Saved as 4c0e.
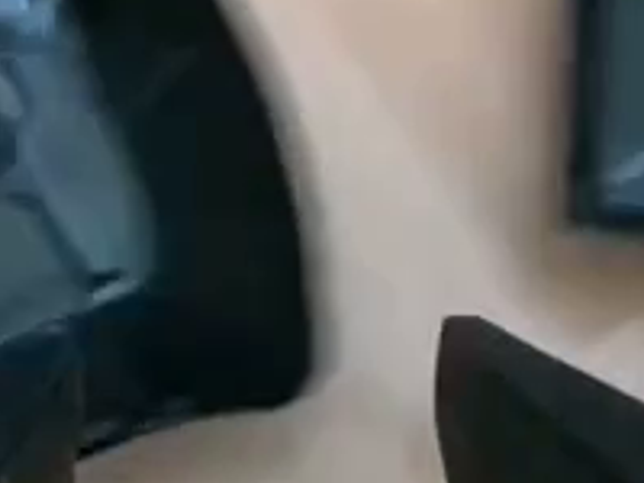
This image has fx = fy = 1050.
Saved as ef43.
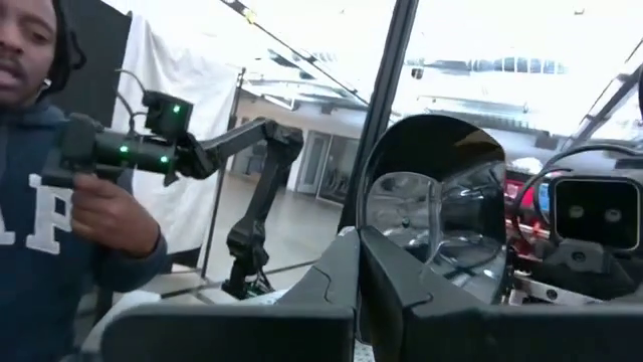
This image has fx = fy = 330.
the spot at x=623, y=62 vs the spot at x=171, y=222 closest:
spot at x=171, y=222
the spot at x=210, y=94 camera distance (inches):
96.8
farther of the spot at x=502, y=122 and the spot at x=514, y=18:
spot at x=502, y=122
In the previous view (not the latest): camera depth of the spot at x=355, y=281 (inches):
5.4
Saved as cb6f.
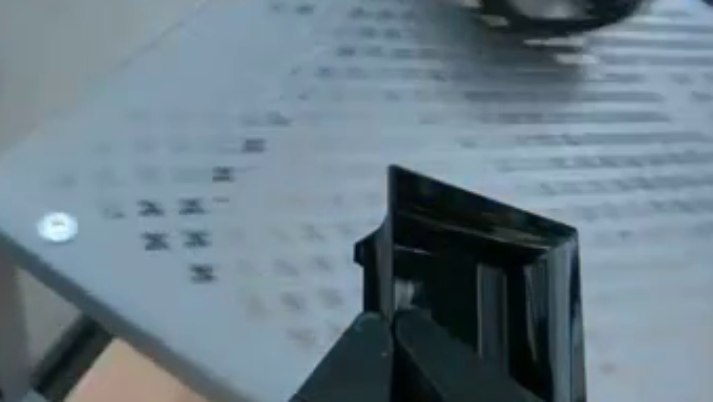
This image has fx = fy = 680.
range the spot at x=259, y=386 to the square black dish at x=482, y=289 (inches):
2.6
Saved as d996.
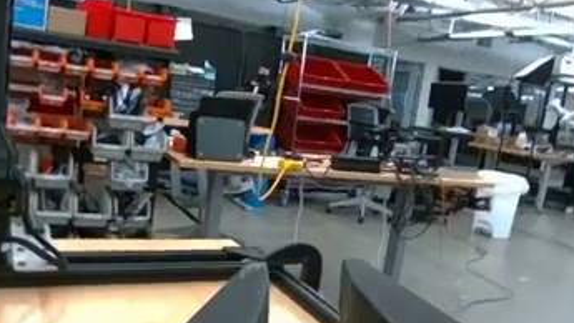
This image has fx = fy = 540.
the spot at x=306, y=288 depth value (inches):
26.9
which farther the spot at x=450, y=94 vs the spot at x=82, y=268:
spot at x=450, y=94
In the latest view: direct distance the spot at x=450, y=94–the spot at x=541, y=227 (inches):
63.0
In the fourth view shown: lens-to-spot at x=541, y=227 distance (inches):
211.0
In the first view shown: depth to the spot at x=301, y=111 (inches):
5.7
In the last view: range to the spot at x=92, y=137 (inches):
84.3
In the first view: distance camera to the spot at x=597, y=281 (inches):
5.4
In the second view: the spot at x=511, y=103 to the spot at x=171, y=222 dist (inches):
155.9
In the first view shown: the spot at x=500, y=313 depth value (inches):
5.4
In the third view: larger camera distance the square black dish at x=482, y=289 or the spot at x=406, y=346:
square black dish at x=482, y=289
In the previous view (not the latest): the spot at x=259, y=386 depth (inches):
6.3
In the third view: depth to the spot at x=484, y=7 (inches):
10.9
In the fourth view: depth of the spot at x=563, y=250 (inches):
180.7
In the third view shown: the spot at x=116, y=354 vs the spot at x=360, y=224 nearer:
spot at x=360, y=224
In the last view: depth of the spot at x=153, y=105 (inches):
89.8
